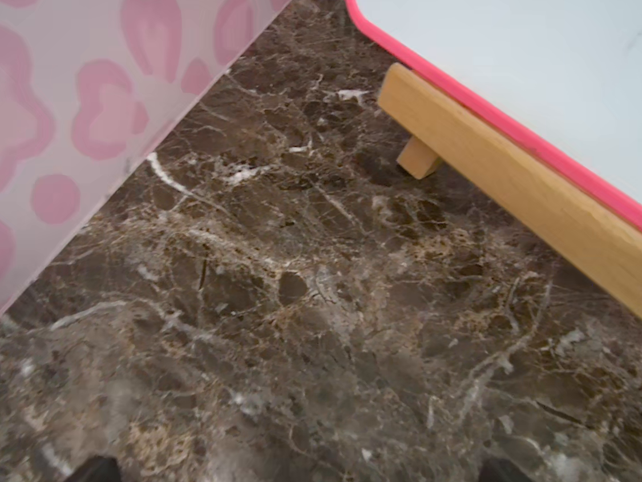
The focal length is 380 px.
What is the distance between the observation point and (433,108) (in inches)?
6.60

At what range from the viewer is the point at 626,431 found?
0.517 feet

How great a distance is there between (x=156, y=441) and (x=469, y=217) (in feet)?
0.611

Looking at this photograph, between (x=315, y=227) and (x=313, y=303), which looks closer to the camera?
(x=313, y=303)

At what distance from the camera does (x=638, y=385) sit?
0.543 feet

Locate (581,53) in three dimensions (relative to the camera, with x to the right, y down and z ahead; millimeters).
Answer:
(81, -55, 129)

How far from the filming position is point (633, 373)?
16.8 cm

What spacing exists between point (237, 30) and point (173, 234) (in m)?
0.176

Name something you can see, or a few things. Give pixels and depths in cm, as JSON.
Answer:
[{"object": "wooden easel", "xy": [592, 251], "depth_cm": 14.0}]

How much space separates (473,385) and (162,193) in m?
0.197

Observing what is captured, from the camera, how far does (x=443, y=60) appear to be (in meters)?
0.162

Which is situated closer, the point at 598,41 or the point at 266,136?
the point at 598,41

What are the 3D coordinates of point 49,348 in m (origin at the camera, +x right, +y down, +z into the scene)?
(-0.142, 0.052, 0.188)

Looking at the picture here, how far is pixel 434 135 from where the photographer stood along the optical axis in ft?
0.558

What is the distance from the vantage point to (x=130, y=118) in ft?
0.887

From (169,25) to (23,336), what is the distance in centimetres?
22.2

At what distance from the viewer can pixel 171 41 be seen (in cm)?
28.9

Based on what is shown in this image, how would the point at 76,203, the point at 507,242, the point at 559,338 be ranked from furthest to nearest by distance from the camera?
the point at 76,203 > the point at 507,242 > the point at 559,338
